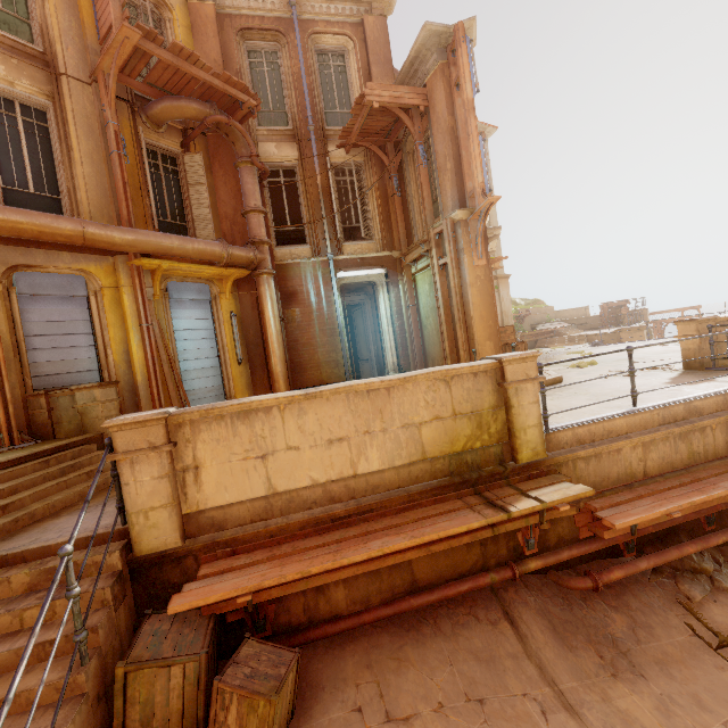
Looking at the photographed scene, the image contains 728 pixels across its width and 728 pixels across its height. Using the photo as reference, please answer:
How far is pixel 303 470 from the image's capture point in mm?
4414

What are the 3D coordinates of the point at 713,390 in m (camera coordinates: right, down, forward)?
(5.80, 0.44, 6.04)

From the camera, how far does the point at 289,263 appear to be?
11.5 meters

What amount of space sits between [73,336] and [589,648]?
1050 cm

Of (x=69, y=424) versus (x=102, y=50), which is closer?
(x=69, y=424)

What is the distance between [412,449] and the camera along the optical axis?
15.5 ft

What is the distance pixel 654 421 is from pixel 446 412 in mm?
3515

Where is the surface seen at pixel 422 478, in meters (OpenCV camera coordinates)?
(0.77, 1.50, 4.77)

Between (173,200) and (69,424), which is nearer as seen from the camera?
(69,424)

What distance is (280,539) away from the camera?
422 centimetres

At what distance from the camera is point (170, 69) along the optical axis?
29.0ft

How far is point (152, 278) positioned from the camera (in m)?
9.04

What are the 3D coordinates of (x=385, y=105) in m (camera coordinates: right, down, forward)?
(0.57, -7.06, 9.94)

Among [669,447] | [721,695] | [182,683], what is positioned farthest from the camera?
[669,447]

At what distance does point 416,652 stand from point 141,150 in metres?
12.4

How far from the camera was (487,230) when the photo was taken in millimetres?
9805

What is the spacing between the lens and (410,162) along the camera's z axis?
12.0 meters

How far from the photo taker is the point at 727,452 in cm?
588

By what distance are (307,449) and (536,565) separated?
11.3 feet

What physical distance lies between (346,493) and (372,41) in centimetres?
1440

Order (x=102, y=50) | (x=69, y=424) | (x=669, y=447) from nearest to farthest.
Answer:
(x=669, y=447)
(x=69, y=424)
(x=102, y=50)

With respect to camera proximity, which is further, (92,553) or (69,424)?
(69,424)

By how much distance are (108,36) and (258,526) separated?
439 inches
